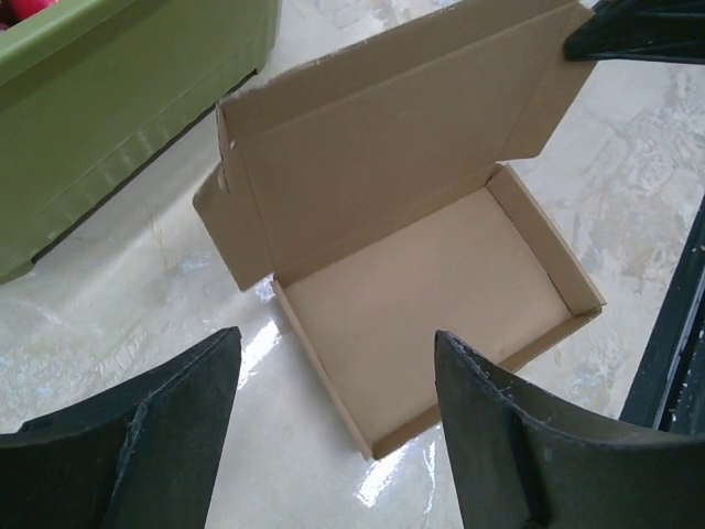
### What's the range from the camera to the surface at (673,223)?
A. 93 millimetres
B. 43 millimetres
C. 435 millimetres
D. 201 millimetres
C.

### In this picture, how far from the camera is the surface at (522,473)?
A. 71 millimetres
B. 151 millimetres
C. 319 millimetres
A.

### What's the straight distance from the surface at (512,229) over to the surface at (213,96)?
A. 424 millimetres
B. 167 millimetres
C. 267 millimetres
C.

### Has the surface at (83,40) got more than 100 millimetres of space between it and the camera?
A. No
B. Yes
B.

